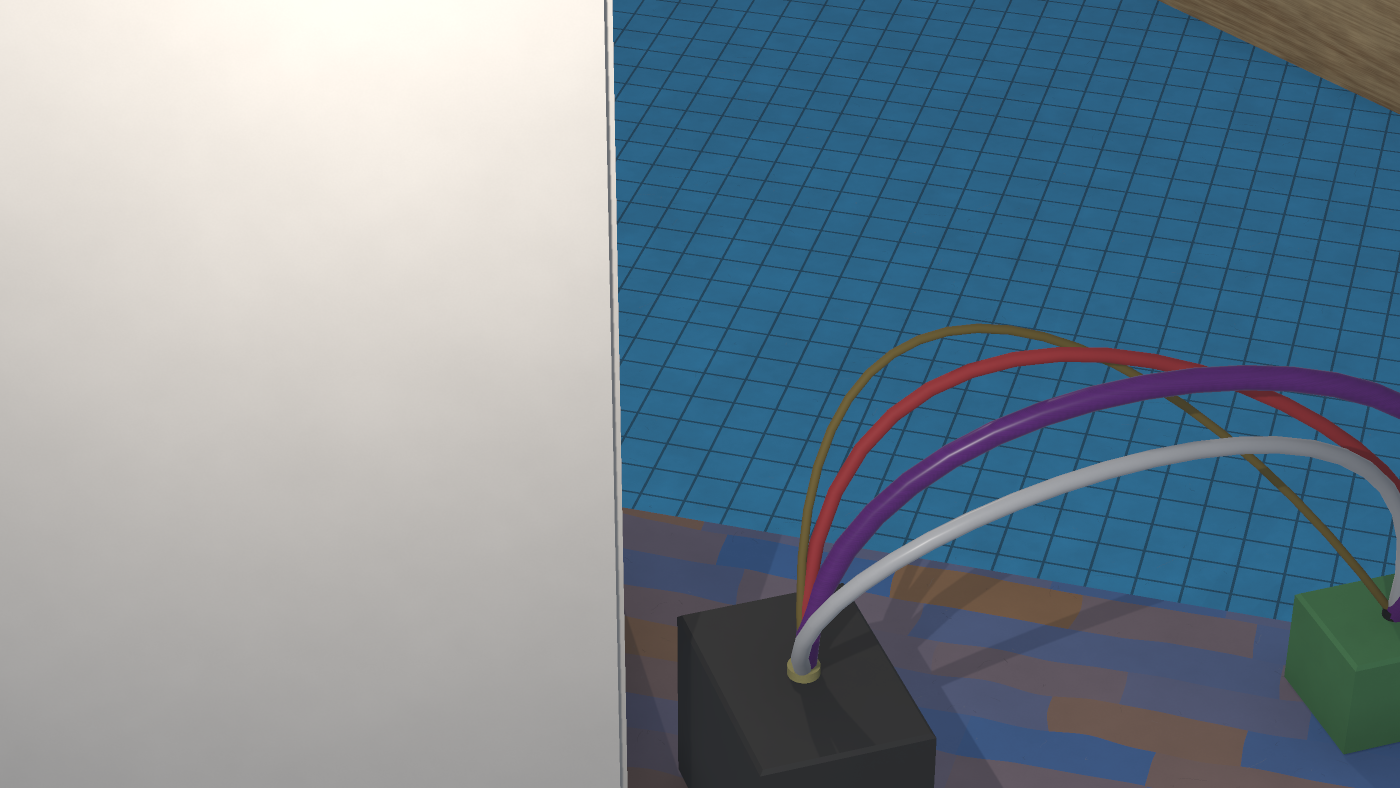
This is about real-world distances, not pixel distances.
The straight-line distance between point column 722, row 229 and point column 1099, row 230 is 1.5 ft.
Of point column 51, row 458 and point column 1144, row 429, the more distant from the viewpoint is point column 1144, row 429.
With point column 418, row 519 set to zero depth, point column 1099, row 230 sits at 8.0 ft.
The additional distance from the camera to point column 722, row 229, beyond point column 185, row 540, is 8.0 ft.
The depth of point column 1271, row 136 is 13.1 ft.
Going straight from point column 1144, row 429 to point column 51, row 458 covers 7.4 ft.
